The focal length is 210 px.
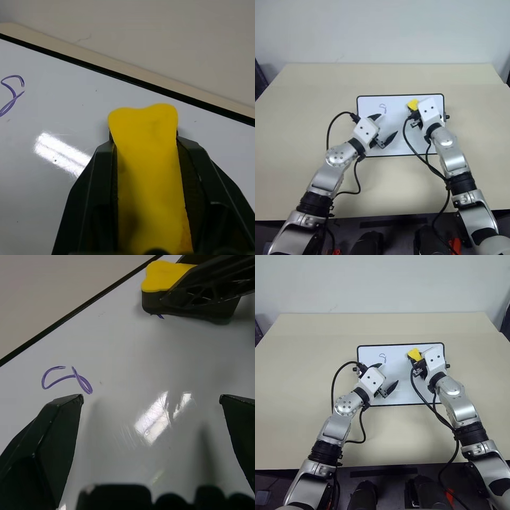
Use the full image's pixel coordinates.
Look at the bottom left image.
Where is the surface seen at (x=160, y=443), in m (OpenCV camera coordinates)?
(0.018, 0.034, 0.114)

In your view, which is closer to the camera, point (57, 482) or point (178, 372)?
point (57, 482)

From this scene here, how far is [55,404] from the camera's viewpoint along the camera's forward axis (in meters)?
0.08

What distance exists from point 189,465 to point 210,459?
0.01 m

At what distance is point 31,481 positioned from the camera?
0.204 ft

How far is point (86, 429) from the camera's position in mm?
122

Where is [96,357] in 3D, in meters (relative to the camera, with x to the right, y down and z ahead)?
(-0.022, -0.017, 0.147)

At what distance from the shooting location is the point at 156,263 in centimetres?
15.6

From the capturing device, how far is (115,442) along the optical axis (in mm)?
116

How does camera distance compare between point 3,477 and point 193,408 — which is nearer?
point 3,477

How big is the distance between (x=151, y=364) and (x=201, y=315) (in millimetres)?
61

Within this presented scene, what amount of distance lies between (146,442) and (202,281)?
99 mm

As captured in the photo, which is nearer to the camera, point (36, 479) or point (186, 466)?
point (36, 479)

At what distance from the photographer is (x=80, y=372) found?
14.1 centimetres

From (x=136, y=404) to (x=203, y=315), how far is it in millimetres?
92

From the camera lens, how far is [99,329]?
0.16 m

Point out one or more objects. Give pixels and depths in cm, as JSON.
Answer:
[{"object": "tiny purple stroke", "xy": [158, 316], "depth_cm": 16.7}, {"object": "eraser", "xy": [164, 276], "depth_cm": 14.7}]

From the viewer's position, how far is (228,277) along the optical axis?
0.11 meters
